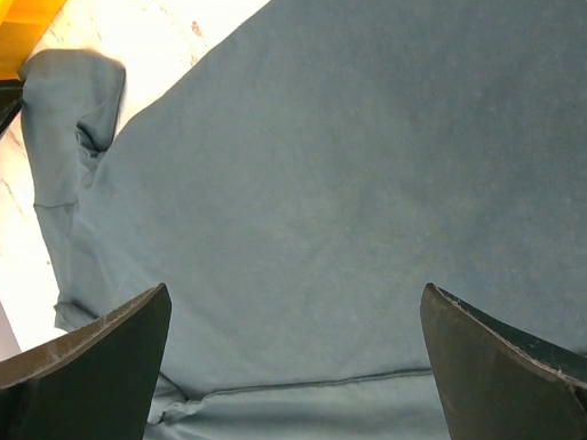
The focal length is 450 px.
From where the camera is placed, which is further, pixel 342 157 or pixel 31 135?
pixel 31 135

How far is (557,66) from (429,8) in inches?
2.39

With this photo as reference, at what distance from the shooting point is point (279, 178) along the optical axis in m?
0.28

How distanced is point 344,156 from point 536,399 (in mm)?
186

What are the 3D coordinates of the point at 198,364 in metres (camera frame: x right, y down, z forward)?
(-0.087, 0.133, 0.409)

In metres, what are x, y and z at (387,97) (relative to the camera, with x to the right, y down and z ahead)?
(0.047, -0.061, 0.225)

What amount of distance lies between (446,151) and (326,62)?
8.1 cm

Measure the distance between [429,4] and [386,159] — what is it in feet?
0.24

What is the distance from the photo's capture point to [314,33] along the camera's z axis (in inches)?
9.52

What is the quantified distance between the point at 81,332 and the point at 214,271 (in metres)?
0.25

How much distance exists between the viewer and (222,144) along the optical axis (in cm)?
31.0

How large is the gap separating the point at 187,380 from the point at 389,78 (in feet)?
1.13

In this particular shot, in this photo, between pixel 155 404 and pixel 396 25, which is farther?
pixel 155 404

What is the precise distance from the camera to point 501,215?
204mm

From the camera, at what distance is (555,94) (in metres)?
0.18

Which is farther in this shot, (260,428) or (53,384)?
(260,428)

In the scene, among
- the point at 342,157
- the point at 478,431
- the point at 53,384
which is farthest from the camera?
the point at 342,157

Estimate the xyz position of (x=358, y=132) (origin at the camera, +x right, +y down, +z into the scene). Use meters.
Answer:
(0.035, -0.047, 0.240)

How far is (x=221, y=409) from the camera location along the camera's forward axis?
1.310 feet

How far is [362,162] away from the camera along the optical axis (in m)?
0.24

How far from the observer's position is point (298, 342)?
0.31 m

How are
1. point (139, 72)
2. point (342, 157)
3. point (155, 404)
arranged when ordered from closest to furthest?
point (342, 157), point (139, 72), point (155, 404)

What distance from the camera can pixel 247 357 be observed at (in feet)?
1.17
